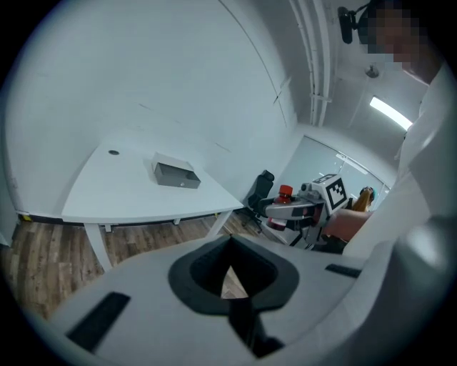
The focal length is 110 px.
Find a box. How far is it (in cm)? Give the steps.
Location: (172, 171)
Edge pixels: (152, 166), (200, 181)
Span in pixels = √((200 − 152)² + (181 − 166)²) = 50 px
Physical span ≈ 28.3 cm
Distance from the camera = focal length × physical span / span in pixels = 110 × 28.3 / 50 = 62.3 cm
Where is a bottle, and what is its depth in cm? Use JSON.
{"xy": [278, 224], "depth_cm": 19.5}
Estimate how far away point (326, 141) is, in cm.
178.3
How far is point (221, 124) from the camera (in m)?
0.96
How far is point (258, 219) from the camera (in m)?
2.36
